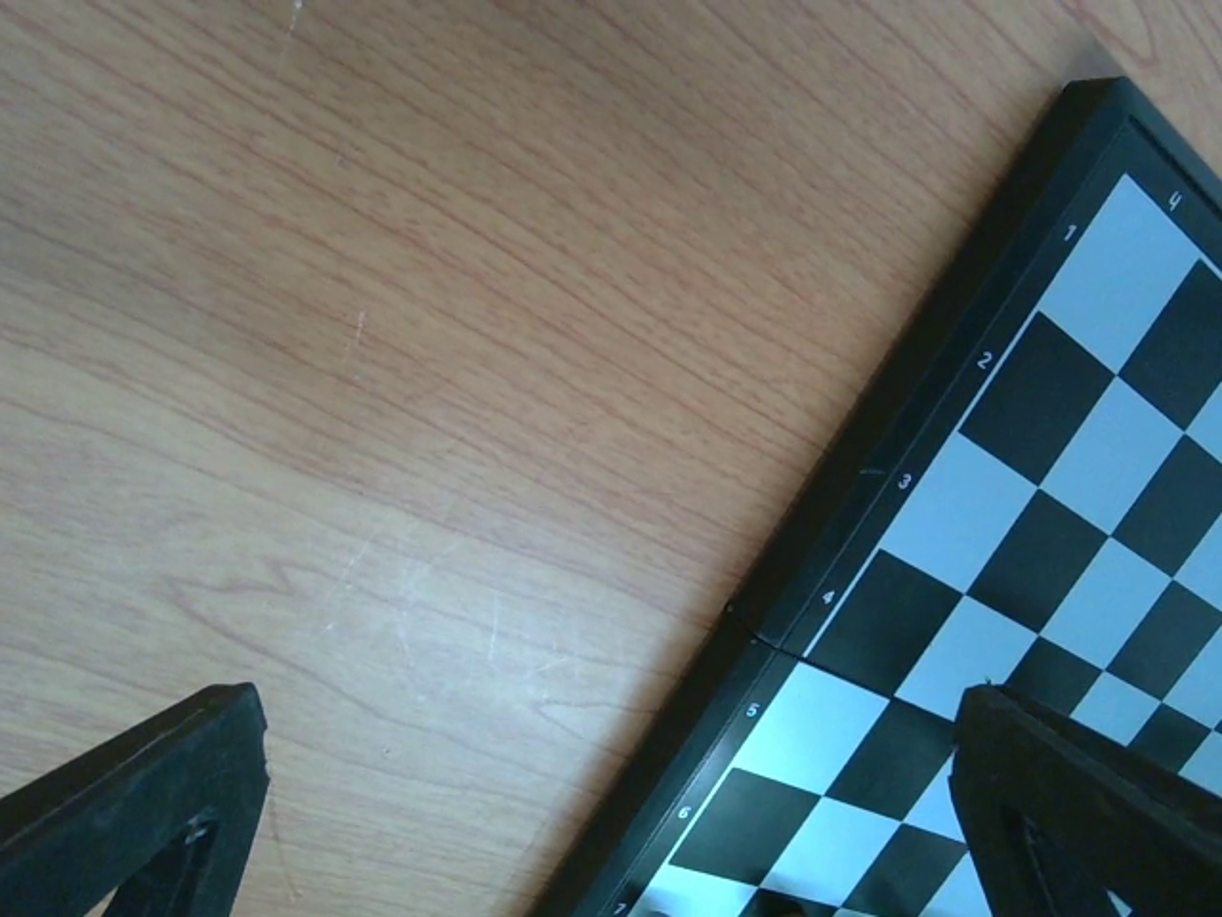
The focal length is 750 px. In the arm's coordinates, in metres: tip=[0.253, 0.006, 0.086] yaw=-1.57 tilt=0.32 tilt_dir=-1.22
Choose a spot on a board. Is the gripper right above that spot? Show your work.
Board: at (1007, 520)
Going straight down, the gripper lands at: (508, 514)
Offset right in the image ≈ 0.120 m
Offset up in the image ≈ -0.009 m
Image right, in the arm's axes = (cos(yaw), sin(yaw)) = (cos(-1.57), sin(-1.57)) = (0.001, -1.000)
Image up, in the arm's axes = (-sin(yaw), cos(yaw)) = (1.000, 0.001)
Move = offset right * image right + offset up * image up = 0.120 * (0.001, -1.000) + (-0.009) * (1.000, 0.001) = (-0.009, -0.120) m
Goal = tip + move = (0.253, 0.006) + (-0.009, -0.120) = (0.244, -0.114) m
Length of the move = sqrt((-0.009)^2 + (-0.120)^2) = 0.120 m
Lined up (within 0.02 m)? 0.120 >= 0.02, so no
